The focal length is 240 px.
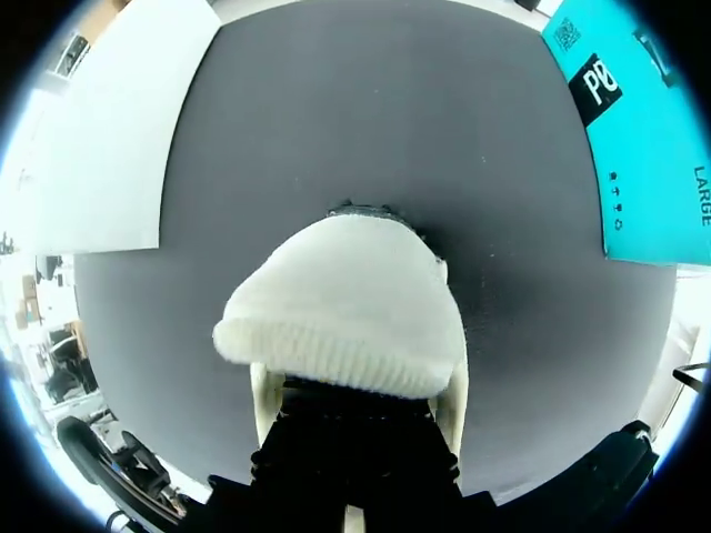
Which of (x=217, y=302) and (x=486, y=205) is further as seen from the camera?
(x=217, y=302)

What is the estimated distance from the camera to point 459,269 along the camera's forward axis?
0.453 ft

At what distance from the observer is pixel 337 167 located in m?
0.143

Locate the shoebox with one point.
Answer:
[101,133]

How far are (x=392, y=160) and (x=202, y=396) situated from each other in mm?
262

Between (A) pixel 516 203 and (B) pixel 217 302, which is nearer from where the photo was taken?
(A) pixel 516 203

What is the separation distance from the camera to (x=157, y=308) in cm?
16.5

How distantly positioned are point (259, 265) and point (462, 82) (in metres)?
0.207

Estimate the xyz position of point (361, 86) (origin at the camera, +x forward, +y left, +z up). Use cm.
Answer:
(13.8, -0.4, 12.9)

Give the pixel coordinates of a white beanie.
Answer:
(344, 311)

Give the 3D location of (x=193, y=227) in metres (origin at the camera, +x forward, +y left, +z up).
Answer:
(0.155, 0.130, 0.027)

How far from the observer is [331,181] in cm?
14.3

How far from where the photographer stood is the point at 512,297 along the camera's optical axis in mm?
135

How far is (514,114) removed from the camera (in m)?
0.127

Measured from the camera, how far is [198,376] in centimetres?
16.3

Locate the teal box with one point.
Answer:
(634, 122)

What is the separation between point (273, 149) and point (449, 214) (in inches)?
5.01

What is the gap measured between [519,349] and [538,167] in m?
0.138

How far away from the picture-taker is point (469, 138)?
0.436ft
